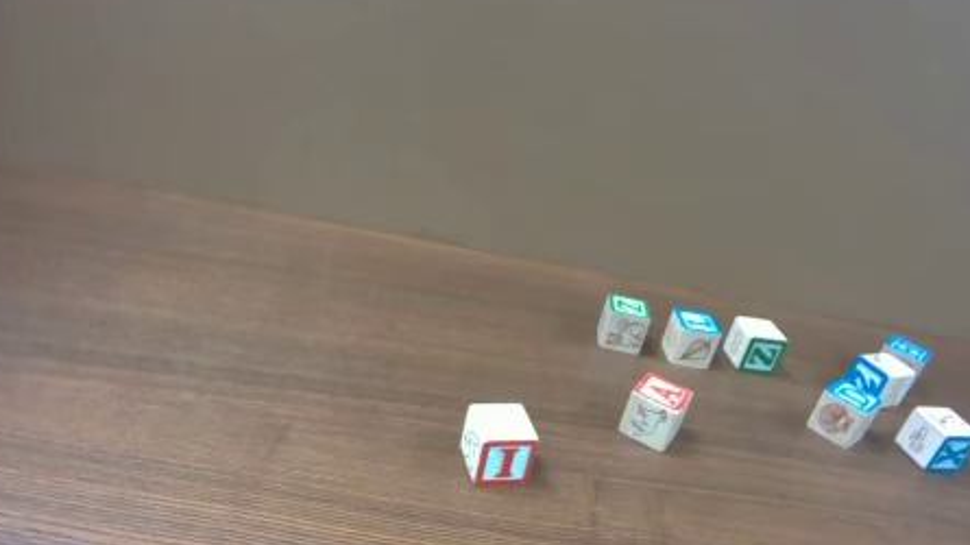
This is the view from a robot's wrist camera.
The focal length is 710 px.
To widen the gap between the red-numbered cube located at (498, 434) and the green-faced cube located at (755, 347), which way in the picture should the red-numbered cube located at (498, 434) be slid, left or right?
Left
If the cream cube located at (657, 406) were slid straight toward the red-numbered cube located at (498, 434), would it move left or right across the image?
Left
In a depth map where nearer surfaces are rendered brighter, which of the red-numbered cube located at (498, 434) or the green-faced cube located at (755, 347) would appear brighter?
The red-numbered cube
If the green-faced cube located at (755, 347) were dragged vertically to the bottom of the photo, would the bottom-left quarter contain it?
No
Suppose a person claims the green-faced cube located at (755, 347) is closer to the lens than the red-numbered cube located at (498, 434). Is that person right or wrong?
Wrong
